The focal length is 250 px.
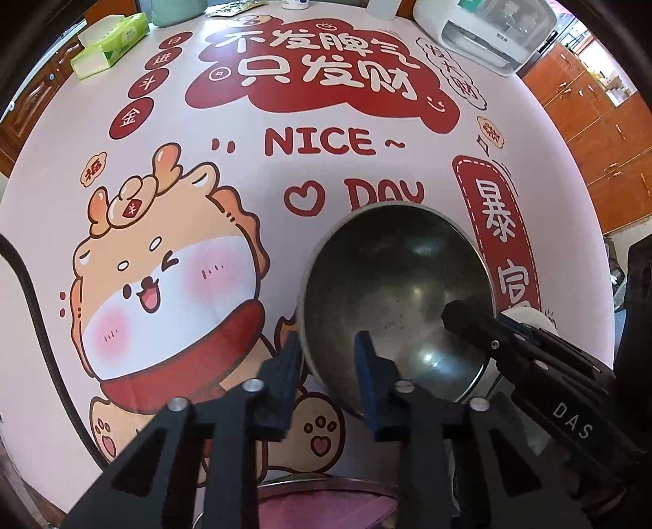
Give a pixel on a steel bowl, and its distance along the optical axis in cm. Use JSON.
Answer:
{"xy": [397, 301], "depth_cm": 14.8}

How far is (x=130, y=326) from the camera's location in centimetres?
13.4

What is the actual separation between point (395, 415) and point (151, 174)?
0.225m

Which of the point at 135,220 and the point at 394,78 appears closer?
the point at 135,220

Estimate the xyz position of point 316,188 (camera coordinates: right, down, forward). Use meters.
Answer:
(-0.006, -0.065, 0.177)

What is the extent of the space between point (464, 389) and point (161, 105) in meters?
0.348

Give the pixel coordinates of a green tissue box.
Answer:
(109,44)

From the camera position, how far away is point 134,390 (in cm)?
12.5

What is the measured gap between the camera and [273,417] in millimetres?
69

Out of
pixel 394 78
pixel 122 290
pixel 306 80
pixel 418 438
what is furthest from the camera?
pixel 394 78

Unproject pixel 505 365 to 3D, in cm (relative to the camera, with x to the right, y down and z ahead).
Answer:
(8.6, 4.2, 9.0)

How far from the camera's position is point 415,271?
0.145 meters

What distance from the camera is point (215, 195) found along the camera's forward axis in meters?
0.163

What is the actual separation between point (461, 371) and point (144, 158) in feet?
0.936

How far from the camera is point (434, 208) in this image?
0.194m

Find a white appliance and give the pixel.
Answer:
(493, 32)

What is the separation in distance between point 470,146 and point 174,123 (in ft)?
1.028

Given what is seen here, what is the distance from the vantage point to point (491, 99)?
0.276m

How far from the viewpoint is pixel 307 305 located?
0.115 meters

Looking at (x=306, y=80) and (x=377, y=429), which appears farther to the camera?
(x=306, y=80)

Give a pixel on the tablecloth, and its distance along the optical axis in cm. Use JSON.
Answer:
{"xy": [265, 171], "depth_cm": 17.3}
